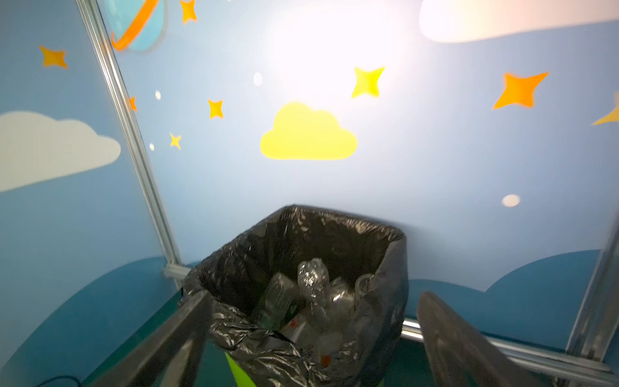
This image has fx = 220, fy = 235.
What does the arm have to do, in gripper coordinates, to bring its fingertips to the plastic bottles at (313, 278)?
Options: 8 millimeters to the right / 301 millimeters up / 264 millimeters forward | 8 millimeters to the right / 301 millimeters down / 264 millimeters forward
8 millimeters to the right / 301 millimeters down / 264 millimeters forward
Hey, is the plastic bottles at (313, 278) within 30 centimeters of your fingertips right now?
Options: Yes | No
No
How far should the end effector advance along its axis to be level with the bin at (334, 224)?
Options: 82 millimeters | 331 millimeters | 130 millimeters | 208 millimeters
331 millimeters
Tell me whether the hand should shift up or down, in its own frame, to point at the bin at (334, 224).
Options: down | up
down
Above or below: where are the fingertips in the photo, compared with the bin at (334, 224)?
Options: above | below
below
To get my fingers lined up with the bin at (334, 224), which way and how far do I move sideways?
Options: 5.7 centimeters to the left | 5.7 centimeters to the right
5.7 centimeters to the right
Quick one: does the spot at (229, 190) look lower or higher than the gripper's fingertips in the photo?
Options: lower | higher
higher
